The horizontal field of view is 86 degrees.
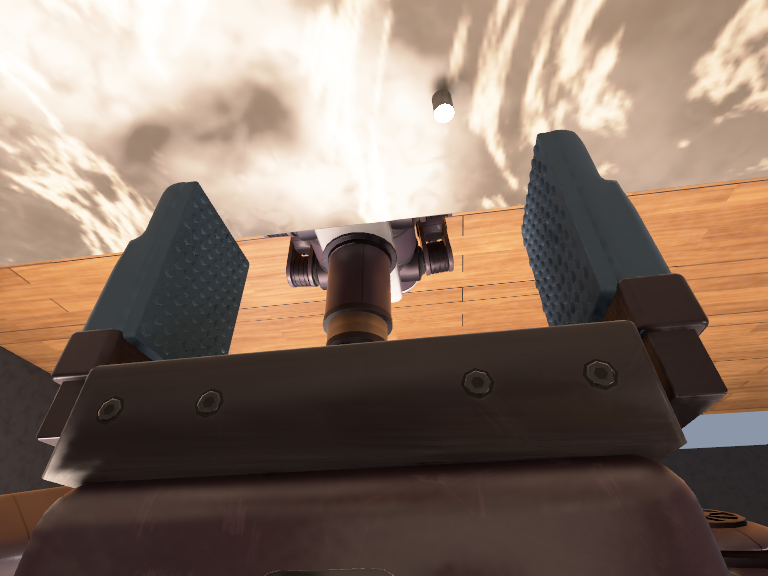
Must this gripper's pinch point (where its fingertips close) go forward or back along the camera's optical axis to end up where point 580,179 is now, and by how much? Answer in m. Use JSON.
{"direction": "back", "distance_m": 0.034}

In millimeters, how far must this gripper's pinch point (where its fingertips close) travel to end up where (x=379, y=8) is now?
231

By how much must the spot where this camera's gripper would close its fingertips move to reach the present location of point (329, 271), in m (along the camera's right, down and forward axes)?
(-0.132, -0.016, 0.902)

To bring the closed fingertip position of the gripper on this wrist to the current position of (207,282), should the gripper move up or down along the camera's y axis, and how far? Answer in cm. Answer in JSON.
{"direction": "down", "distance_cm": 2.3}

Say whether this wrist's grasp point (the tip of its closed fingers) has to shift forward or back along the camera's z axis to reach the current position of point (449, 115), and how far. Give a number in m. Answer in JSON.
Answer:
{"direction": "forward", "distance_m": 0.198}

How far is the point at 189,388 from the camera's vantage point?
0.229ft

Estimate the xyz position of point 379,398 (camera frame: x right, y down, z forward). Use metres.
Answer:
(-0.001, 0.017, 0.064)

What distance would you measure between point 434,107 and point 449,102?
0.012 metres

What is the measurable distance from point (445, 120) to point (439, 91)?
0.024m

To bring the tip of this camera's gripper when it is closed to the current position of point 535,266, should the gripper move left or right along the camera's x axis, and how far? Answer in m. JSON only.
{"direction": "right", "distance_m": 0.049}

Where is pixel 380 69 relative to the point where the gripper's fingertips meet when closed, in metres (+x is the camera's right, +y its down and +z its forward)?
(0.001, -0.144, 0.191)

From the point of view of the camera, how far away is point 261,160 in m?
0.384

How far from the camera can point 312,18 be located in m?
0.291

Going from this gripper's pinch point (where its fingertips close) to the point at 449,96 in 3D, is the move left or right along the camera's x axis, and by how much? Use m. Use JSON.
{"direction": "right", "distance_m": 0.056}

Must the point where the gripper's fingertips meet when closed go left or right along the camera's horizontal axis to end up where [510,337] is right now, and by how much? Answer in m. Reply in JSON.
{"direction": "right", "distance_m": 0.024}

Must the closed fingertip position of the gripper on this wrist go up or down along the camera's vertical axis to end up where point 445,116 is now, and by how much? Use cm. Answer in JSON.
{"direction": "up", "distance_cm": 11.1}

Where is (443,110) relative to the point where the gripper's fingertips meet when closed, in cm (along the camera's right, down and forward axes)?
(5.1, -11.4, 19.5)

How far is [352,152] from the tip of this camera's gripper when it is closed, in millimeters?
270

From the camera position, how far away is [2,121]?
350mm

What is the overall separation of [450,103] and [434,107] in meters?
0.013
